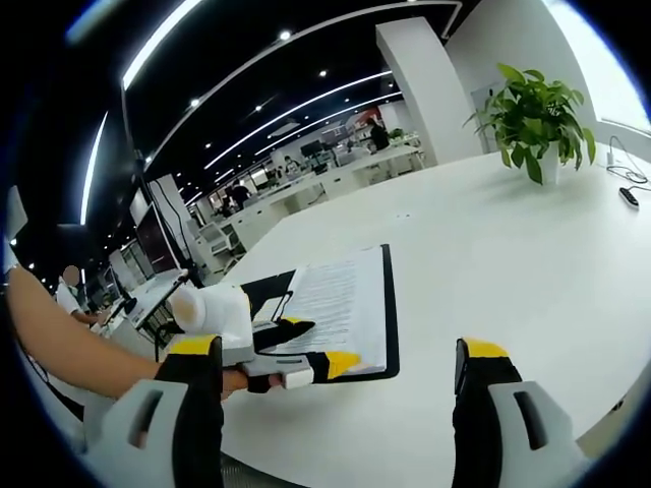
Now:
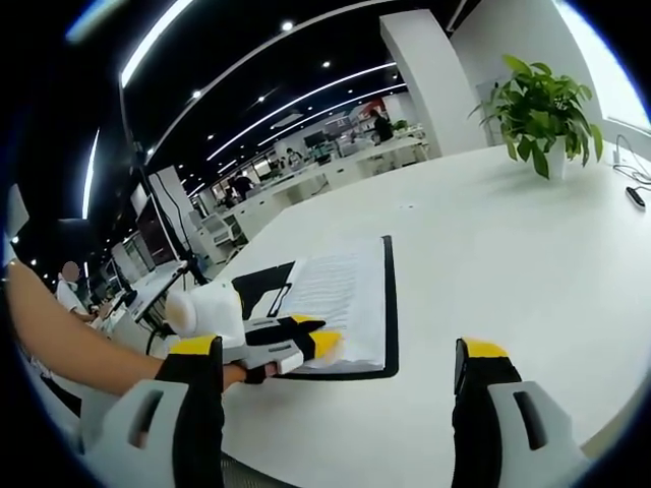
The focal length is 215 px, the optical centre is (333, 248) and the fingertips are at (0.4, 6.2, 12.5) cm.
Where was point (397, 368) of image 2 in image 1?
[398, 369]
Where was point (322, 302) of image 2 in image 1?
[324, 308]
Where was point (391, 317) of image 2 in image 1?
[390, 321]
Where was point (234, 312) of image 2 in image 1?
[242, 313]
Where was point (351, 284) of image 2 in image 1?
[351, 290]
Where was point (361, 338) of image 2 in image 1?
[363, 341]
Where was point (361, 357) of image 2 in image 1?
[363, 359]
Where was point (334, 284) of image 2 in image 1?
[334, 291]
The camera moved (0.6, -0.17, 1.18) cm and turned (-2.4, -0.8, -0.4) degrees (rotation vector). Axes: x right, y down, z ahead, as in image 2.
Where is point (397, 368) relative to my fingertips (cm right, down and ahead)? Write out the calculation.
In image 1: (398, 369)
Lens distortion: too large to triangulate
Depth ≈ 20.1 cm
Right of the camera ≈ 6.9 cm
Down from the camera ≈ 13.1 cm
Offset = (right, down, depth) - fingertips = (6.9, 13.1, 20.1) - (0.4, 6.2, 12.5) = (6.5, 6.9, 7.6) cm
Between the fingers? no
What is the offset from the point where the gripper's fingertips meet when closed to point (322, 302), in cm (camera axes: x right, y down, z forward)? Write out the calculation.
In image 1: (324, 308)
Lens distortion: small
Without the rotation = (324, 308) rotated by (2.4, 0.8, 0.4) degrees = (327, 298)
Disparity in x = 327 - 322 = 5 px, too small to triangulate
Depth ≈ 34.4 cm
Right of the camera ≈ -1.8 cm
Down from the camera ≈ 8.8 cm
Offset = (right, down, depth) - fingertips = (-1.8, 8.8, 34.4) - (0.4, 6.2, 12.5) = (-2.2, 2.6, 21.9) cm
Between the fingers? no
